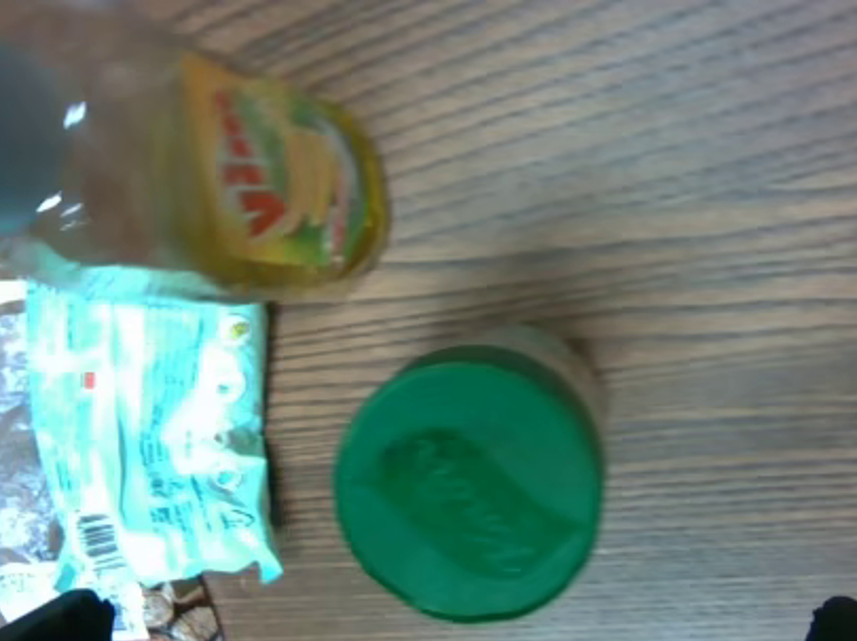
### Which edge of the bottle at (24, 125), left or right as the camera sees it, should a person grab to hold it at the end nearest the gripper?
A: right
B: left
A

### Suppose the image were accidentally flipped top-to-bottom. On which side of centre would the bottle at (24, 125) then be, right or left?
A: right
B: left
B

